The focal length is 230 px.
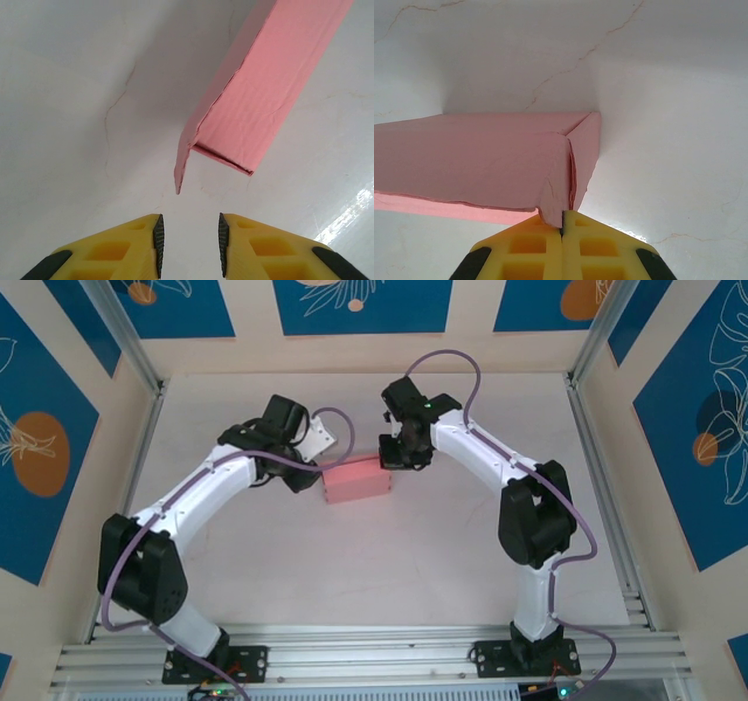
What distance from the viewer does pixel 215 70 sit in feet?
0.76

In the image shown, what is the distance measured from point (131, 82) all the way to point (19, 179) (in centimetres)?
17.9

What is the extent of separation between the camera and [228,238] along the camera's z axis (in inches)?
2.98

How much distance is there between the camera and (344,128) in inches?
8.31

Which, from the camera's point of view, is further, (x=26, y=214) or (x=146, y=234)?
(x=26, y=214)

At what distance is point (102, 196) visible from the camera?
252mm

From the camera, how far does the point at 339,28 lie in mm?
213

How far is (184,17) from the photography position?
23.8 cm

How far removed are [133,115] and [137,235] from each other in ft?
0.62

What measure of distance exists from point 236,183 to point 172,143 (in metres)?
0.08

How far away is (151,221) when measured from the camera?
0.271 ft

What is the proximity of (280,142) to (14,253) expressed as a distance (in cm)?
32.7

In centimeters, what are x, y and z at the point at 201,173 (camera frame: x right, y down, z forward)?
(1.4, 3.4, 23.3)

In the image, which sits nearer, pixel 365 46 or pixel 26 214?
pixel 365 46

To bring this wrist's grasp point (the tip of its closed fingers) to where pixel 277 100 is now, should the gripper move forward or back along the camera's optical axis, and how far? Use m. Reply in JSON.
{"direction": "forward", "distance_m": 0.048}

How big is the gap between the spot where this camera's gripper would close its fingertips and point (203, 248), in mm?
159

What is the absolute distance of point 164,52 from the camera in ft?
0.79

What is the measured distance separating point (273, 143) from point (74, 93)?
0.22 metres

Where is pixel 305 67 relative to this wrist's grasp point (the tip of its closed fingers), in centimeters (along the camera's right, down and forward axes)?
(7.2, -8.0, 4.8)

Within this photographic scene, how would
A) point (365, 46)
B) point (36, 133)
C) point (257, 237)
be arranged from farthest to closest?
point (36, 133) > point (365, 46) > point (257, 237)

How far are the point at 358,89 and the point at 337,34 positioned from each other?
0.06m

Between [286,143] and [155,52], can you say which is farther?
[155,52]

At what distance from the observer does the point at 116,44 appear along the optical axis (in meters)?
0.25

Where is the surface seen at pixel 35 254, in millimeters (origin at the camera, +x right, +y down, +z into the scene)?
(-178, 135, 266)

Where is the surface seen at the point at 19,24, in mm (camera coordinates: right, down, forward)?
(-200, -137, 271)

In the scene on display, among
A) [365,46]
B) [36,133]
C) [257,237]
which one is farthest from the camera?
[36,133]

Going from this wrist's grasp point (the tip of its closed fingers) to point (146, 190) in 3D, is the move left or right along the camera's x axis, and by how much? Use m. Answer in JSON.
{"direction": "left", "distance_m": 0.045}
